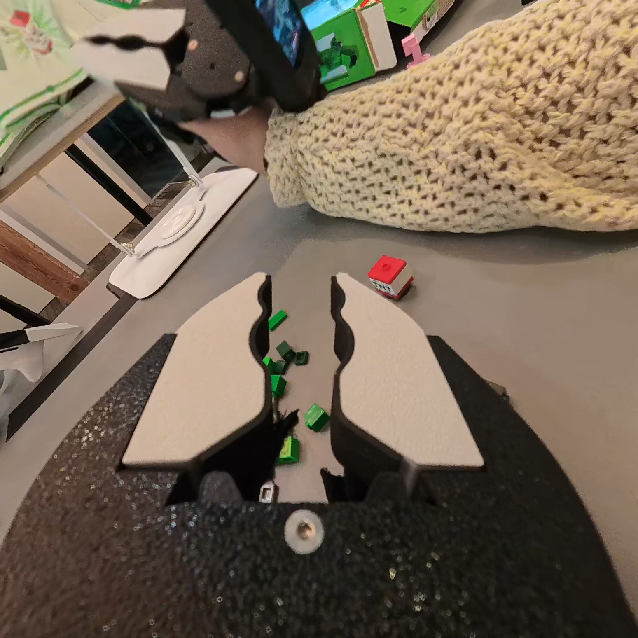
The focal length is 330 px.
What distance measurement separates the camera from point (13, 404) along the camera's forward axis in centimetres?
36.7

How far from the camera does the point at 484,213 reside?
16.7cm

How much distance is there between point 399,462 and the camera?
0.066 meters

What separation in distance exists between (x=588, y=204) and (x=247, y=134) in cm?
21.9

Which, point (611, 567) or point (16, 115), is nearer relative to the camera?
point (611, 567)

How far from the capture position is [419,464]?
0.215 ft

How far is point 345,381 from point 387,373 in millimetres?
11

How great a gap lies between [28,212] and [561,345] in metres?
3.944

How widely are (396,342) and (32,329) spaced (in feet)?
1.395

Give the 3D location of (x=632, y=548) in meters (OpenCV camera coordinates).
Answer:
(0.091, 0.066, 0.106)

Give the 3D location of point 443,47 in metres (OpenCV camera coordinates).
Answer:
(0.140, -0.309, 0.369)

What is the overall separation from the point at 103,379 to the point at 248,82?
28.2cm

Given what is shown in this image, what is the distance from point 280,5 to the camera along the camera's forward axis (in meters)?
0.177

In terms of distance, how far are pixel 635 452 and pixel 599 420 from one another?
0.040ft

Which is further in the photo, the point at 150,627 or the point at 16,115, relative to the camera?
the point at 16,115

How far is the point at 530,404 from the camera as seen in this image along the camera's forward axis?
0.137m

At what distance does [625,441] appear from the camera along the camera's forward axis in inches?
4.68

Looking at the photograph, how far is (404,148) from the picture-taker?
0.570 ft

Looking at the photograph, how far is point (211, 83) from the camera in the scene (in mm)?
208

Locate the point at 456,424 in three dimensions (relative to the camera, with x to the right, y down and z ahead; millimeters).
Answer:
(29, 22, 73)

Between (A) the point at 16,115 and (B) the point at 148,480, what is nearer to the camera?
(B) the point at 148,480
